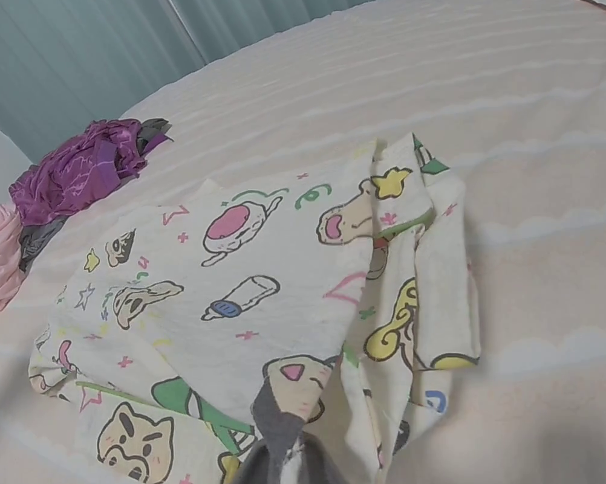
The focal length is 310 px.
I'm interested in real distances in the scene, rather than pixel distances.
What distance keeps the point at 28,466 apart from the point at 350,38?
82.3 cm

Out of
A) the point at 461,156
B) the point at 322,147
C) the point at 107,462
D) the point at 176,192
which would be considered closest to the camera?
the point at 107,462

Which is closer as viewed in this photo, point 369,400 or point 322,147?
point 369,400

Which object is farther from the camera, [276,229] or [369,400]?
[276,229]

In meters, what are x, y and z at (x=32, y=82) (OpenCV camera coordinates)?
(-1.641, -1.046, 1.434)

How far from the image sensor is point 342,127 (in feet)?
1.04

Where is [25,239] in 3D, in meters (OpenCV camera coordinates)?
(-0.540, -0.018, 0.479)

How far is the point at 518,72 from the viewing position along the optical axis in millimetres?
282

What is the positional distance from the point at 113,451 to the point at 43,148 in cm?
255.3

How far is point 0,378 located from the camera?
249 millimetres

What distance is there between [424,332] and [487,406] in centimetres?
5.0

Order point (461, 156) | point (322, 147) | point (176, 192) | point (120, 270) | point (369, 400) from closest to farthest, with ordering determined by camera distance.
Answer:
point (369, 400) → point (120, 270) → point (461, 156) → point (322, 147) → point (176, 192)

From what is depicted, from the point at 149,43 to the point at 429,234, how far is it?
5.916 feet

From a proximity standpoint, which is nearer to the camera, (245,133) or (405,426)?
(405,426)

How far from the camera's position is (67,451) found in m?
0.15

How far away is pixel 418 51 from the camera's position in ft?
1.35

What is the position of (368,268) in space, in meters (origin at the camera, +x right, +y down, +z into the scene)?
(0.025, 0.010, 0.119)

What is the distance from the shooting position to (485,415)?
10.6cm

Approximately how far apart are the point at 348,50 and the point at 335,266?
0.56m

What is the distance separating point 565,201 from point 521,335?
99 mm

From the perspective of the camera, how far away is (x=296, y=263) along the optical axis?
0.454 ft

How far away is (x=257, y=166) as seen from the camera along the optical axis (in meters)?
0.32

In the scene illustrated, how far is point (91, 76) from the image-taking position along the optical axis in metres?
1.46
